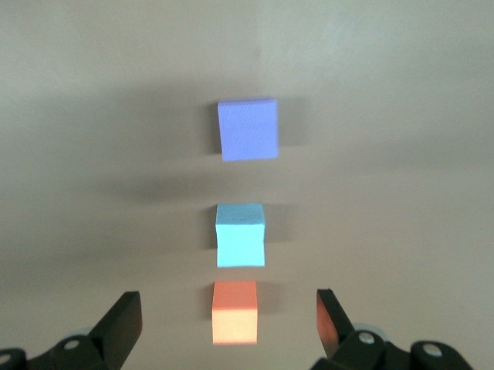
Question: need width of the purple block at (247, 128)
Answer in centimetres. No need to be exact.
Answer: 6 cm

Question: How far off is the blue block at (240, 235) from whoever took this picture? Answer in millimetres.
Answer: 348 mm

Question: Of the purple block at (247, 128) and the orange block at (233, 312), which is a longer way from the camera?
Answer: the orange block

